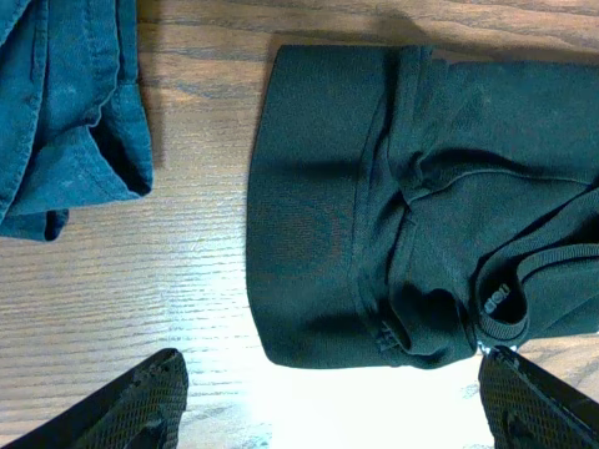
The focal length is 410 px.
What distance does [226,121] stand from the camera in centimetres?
22.2

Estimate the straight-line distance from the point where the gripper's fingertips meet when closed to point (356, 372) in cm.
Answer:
17.0

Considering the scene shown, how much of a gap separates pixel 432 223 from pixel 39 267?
22.0cm

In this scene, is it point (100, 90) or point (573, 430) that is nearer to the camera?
point (573, 430)

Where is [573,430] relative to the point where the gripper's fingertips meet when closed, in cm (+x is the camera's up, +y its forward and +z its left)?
(0.2, -3.7, -3.4)

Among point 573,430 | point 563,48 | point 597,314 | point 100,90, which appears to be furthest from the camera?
point 597,314

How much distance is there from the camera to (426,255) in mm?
237

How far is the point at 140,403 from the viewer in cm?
7.7

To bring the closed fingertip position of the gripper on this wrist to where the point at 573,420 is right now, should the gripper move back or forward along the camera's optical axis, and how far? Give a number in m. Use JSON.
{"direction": "back", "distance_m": 0.037}

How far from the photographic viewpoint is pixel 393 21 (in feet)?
0.71

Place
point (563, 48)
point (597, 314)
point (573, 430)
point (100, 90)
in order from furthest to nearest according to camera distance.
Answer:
point (597, 314)
point (563, 48)
point (100, 90)
point (573, 430)

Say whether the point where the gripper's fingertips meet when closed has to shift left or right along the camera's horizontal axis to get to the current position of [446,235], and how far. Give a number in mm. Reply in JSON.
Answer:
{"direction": "right", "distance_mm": 80}

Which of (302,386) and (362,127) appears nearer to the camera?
(362,127)

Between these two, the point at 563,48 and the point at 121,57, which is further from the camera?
the point at 563,48

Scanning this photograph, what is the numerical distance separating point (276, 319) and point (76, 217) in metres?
0.12

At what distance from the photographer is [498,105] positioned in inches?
8.74

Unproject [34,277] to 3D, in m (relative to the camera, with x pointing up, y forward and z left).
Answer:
(-0.029, 0.231, 0.143)

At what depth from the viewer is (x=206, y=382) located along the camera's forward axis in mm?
247

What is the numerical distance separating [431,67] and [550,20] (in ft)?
0.26

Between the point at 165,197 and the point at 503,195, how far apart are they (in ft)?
0.65

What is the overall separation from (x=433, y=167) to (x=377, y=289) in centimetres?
8.0

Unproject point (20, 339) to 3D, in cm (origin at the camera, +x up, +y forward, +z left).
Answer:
(-6.4, 23.7, 15.4)

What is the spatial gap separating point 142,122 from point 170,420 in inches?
5.64

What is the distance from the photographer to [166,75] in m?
0.22

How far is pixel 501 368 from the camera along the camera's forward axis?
0.08m

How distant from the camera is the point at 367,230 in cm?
23.3

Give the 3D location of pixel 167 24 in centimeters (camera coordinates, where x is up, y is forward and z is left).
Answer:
(10.2, 21.2, 6.6)
